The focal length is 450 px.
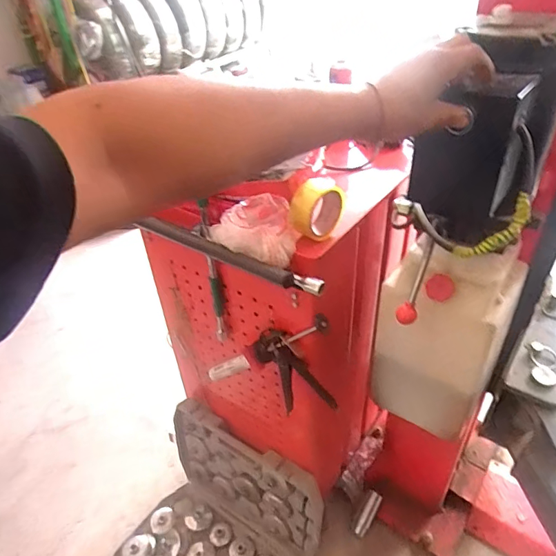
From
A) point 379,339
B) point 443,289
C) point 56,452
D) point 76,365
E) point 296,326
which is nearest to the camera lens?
point 443,289

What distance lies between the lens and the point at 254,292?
0.846 meters

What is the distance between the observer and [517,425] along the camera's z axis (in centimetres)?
94.9

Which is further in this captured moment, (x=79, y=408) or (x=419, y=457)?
(x=79, y=408)

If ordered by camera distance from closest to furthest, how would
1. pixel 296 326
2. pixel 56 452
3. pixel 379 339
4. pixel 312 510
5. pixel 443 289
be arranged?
pixel 443 289 < pixel 379 339 < pixel 296 326 < pixel 312 510 < pixel 56 452

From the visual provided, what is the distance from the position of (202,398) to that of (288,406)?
0.396 meters

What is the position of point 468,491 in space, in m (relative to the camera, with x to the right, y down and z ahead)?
(0.583, 0.654, 1.378)

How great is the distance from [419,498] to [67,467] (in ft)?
3.829

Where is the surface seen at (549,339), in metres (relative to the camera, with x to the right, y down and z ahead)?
(0.575, 0.131, 0.953)

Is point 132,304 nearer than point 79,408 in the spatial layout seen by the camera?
No

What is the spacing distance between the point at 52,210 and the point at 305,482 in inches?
40.22

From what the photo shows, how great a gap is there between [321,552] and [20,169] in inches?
54.66

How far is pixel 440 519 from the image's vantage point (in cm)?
132.8

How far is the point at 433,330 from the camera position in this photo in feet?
2.395

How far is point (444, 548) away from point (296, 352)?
34.72 inches

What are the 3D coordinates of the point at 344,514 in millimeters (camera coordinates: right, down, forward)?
(202, 718, 1366)

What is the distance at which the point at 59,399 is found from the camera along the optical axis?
1.824 metres

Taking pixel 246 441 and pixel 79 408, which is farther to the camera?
pixel 79 408

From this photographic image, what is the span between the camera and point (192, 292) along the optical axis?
98.0 centimetres

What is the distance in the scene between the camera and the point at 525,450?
87.8 centimetres

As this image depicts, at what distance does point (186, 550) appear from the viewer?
4.274 feet

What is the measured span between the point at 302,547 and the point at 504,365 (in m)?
0.765

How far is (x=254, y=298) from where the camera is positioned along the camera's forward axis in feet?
2.790
